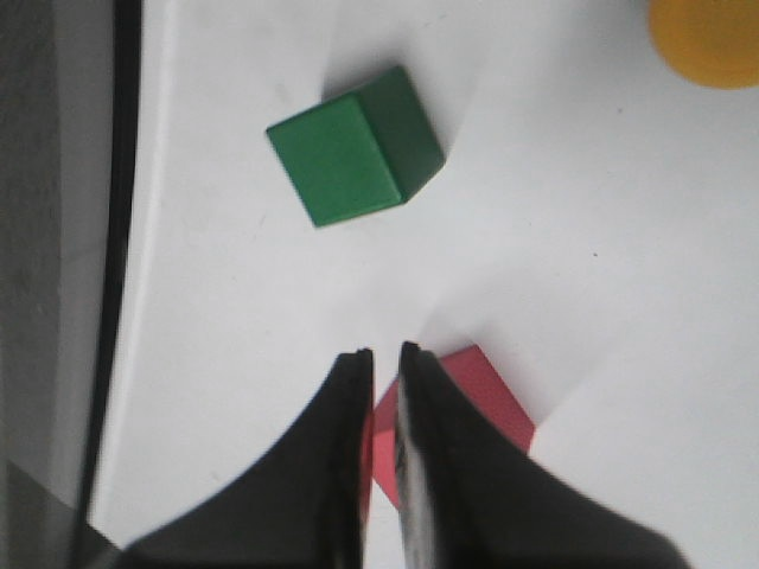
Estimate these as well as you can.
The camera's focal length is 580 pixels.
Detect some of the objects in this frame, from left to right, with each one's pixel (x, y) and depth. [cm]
green block: [368, 148]; 21.2 cm
red block: [470, 368]; 28.2 cm
orange round object: [710, 43]; 13.8 cm

